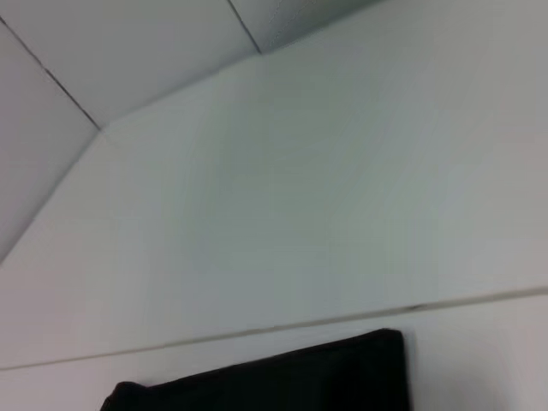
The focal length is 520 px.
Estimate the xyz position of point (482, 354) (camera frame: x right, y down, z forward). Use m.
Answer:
(0.120, 0.087, 0.309)

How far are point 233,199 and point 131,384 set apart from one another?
0.755 feet

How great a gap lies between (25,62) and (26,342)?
0.566 m

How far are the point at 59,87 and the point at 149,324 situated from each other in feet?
2.202

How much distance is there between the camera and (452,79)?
538mm

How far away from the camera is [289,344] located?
1.294 ft

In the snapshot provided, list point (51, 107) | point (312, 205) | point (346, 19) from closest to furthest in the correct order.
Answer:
point (312, 205)
point (346, 19)
point (51, 107)

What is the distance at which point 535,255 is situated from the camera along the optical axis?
13.34 inches

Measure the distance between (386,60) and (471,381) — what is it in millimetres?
444

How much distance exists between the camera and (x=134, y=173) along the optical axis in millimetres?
818

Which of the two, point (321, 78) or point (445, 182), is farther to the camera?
point (321, 78)

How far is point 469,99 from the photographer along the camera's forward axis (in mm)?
497

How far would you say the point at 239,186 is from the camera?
611mm

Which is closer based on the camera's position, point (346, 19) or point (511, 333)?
point (511, 333)

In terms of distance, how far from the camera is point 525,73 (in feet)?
1.584

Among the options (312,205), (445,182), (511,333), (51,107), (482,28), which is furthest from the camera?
(51,107)

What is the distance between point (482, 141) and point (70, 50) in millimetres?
785

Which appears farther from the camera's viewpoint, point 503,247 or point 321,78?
point 321,78

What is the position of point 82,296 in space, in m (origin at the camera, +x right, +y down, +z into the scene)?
(-0.234, 0.107, 0.622)

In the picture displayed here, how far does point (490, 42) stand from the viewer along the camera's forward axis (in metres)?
0.551

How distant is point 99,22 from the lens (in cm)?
90.7

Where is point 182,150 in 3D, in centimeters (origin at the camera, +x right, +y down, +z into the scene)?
(-14.5, -8.5, 78.2)

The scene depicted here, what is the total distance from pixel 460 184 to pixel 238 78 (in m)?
0.542
